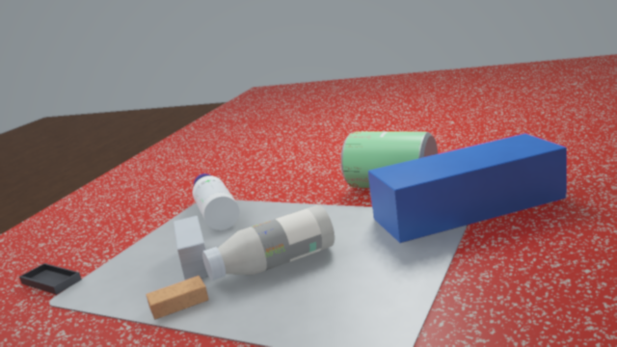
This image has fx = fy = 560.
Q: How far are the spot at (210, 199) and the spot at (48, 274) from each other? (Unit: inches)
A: 7.8 in.
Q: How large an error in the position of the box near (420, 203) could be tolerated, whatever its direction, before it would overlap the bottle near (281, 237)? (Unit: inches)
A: 2.5 in.
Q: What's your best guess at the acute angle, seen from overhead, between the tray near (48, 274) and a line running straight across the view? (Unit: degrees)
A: 33°.
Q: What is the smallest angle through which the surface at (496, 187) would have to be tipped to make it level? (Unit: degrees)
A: 90°.
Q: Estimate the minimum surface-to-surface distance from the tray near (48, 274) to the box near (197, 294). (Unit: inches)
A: 4.8 in.
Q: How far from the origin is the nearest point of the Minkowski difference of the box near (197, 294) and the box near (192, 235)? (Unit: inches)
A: 0.9 in.
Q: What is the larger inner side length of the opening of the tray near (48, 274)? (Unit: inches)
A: 2.5 in.
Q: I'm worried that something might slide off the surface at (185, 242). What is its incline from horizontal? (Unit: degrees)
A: 2°.
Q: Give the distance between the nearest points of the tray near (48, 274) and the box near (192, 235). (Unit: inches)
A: 4.2 in.
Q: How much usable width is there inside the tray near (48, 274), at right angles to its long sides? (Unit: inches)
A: 1.1 in.
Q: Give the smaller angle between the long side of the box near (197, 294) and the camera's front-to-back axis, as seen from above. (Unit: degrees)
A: 67°.
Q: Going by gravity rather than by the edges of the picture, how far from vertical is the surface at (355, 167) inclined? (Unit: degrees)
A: 5°.
